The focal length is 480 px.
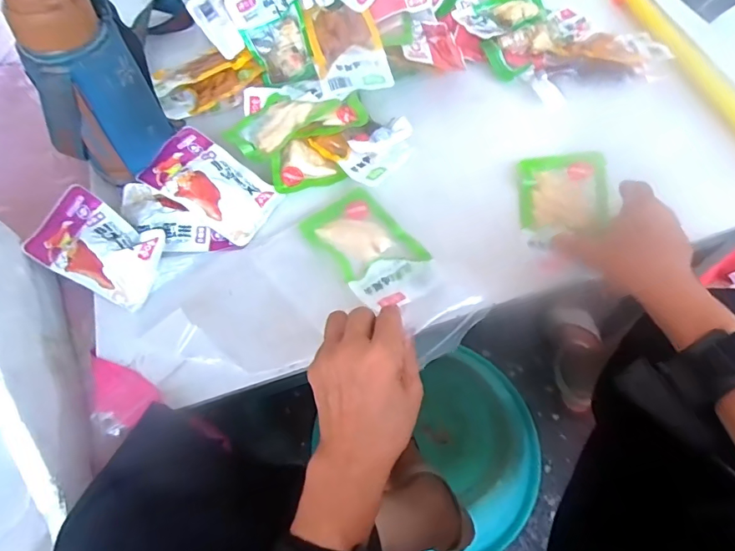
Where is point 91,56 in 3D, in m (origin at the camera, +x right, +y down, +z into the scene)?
(-0.236, -0.187, 0.407)

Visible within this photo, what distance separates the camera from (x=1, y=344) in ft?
1.198

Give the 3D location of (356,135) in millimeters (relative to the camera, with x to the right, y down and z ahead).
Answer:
(-12, -155, 527)

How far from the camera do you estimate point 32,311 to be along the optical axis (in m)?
0.428

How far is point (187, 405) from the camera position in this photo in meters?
0.393

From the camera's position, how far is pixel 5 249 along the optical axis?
43.7 cm

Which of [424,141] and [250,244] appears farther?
[424,141]

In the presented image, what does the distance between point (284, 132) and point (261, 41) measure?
15.6 centimetres

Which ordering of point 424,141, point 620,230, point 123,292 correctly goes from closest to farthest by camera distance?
point 620,230
point 123,292
point 424,141

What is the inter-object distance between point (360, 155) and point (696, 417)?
1.244 feet

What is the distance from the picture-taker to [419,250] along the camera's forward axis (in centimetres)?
46.2

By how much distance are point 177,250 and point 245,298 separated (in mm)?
91

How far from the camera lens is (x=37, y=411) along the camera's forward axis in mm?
369

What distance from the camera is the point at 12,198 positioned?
58.5 cm

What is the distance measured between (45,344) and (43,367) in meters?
0.030

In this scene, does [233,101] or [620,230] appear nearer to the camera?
[620,230]

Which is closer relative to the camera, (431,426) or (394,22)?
(394,22)

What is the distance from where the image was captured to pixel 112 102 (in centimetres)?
43.6

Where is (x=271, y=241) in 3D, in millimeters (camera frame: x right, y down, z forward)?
(-96, -34, 477)

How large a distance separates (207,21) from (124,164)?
0.217 metres

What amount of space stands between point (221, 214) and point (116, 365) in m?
0.170

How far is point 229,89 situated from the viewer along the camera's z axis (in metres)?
0.578

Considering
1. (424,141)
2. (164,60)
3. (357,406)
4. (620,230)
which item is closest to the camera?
(357,406)
